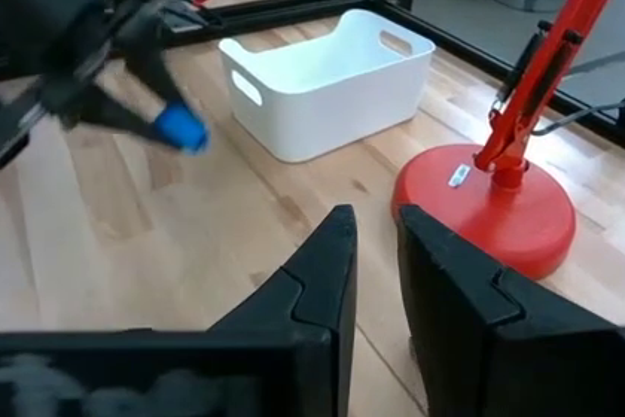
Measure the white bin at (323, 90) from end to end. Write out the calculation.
True size ~ 20.7 cm
Edge pixels: (232, 107), (429, 62)
Apparent size = sqrt((429 - 232)**2 + (107 - 62)**2) = 202 px
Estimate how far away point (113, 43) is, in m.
0.31
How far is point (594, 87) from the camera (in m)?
2.47
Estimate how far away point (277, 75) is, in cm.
53.9
